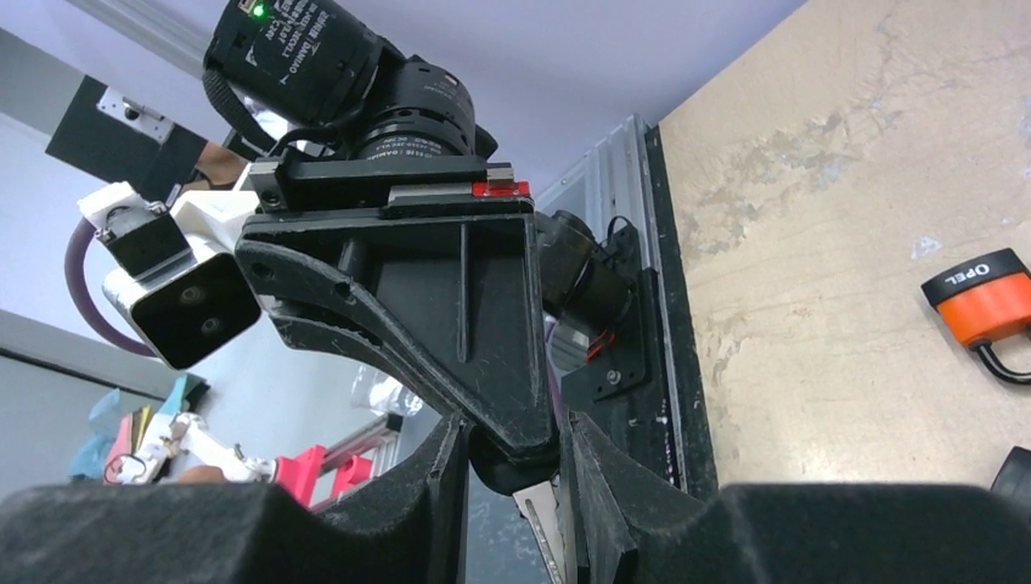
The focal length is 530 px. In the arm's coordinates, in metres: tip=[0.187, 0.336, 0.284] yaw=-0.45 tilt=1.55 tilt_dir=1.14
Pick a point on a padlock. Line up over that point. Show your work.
Padlock: pixel (979, 292)
Where the gripper would land: (518, 392)
Error right in the picture ≈ 0.100 m
Error up in the picture ≈ 0.114 m
Picture right, in the arm's axes = (cos(yaw), sin(yaw)) = (cos(-0.45), sin(-0.45)) = (0.900, -0.435)
Picture up, in the arm's axes = (-sin(yaw), cos(yaw)) = (0.435, 0.900)
Move = error right * picture right + error up * picture up = 0.100 * (0.900, -0.435) + 0.114 * (0.435, 0.900) = (0.140, 0.059) m
New position = tip + move = (0.187, 0.336) + (0.140, 0.059) = (0.327, 0.395) m
Distance to move = sqrt(0.140^2 + 0.059^2) = 0.152 m
Lined up to begin with (within 0.02 m)? 0.152 >= 0.02, so no
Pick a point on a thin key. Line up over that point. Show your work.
Thin key: pixel (535, 499)
Where the gripper would land: (518, 392)
Error right in the picture ≈ -0.014 m (measured in the arm's xy plane; from this camera angle, the point appears right of the landing spot)
Error up in the picture ≈ -0.021 m
Picture right, in the arm's axes = (cos(yaw), sin(yaw)) = (cos(-0.45), sin(-0.45)) = (0.900, -0.435)
Picture up, in the arm's axes = (-sin(yaw), cos(yaw)) = (0.435, 0.900)
Move = error right * picture right + error up * picture up = -0.014 * (0.900, -0.435) + (-0.021) * (0.435, 0.900) = (-0.022, -0.013) m
New position = tip + move = (0.187, 0.336) + (-0.022, -0.013) = (0.165, 0.323) m
Distance to move = sqrt((-0.022)^2 + (-0.013)^2) = 0.026 m
Lined up to begin with (within 0.02 m)? 0.026 >= 0.02, so no
